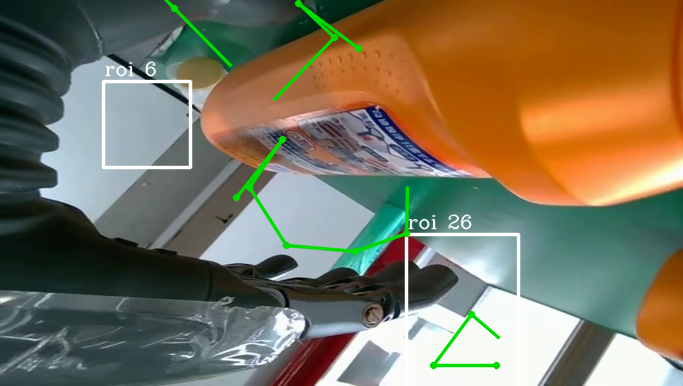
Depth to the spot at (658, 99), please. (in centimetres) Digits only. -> 7.1
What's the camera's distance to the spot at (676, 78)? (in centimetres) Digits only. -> 6.8
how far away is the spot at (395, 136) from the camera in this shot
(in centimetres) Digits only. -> 12.6
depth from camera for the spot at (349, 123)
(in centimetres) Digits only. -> 13.5
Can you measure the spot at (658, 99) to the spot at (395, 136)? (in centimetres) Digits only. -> 7.0
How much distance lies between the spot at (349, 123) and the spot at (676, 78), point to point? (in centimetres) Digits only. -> 9.1
